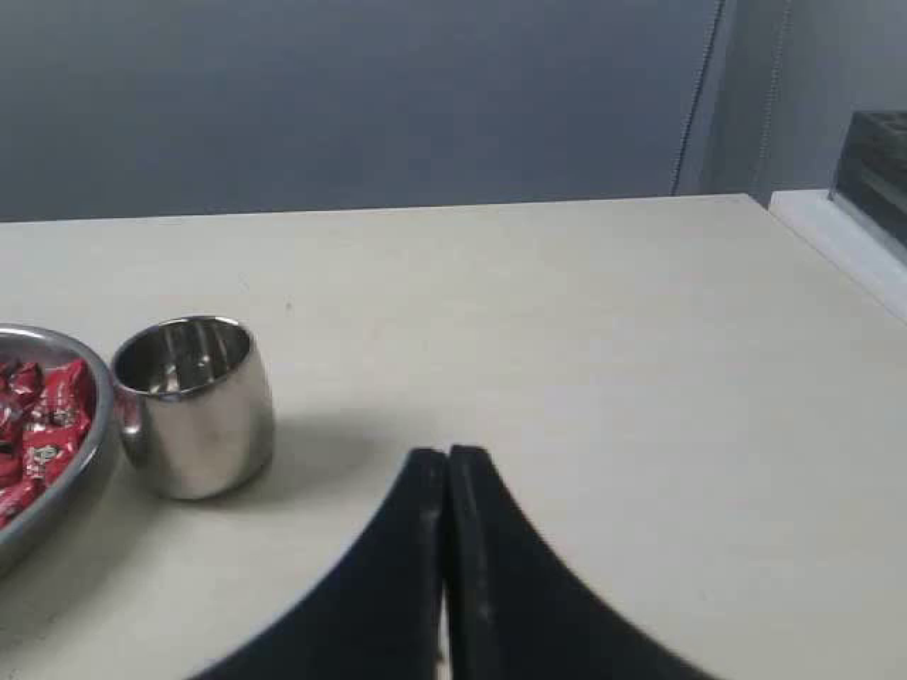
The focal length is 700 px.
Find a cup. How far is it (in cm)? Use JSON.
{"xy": [193, 404], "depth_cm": 32.4}
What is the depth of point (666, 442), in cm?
40.2
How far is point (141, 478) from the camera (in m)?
0.365
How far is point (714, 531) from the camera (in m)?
0.348
